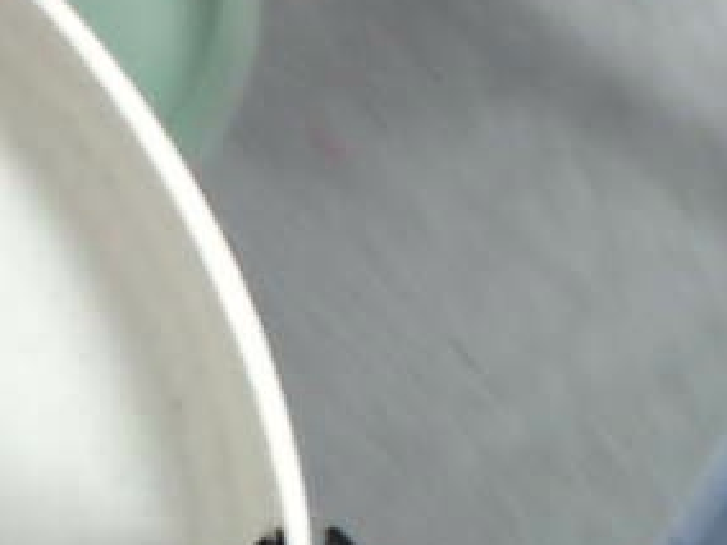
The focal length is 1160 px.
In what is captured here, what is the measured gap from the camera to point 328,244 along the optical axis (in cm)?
55.8

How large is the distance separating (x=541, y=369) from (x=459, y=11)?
0.239 meters

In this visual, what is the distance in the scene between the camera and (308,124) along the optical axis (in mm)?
598

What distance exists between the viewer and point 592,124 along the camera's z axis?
0.642 meters

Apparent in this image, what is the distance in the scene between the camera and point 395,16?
663mm

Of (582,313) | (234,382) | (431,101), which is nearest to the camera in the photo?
(234,382)

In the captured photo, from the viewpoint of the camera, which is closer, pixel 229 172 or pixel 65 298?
pixel 65 298

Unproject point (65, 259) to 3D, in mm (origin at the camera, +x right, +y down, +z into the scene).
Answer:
(-39, -2, 152)

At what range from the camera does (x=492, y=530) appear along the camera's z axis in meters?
0.492

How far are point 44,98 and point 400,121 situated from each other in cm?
48.0

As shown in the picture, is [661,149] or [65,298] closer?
[65,298]

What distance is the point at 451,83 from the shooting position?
646 millimetres

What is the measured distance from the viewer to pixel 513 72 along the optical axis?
664 millimetres

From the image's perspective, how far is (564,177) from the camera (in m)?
0.624

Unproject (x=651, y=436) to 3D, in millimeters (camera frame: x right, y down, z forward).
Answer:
(133, 76, 543)

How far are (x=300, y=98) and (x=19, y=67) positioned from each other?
46.7 cm

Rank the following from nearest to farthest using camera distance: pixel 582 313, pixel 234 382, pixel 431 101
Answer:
1. pixel 234 382
2. pixel 582 313
3. pixel 431 101

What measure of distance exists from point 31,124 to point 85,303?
0.024 metres

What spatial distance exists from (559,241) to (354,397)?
15.4 centimetres

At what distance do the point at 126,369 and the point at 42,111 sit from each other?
3.5cm

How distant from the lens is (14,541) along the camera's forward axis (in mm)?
156

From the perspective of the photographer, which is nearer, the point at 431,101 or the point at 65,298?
the point at 65,298

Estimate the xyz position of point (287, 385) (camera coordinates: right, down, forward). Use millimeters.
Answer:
(-33, 49, 505)
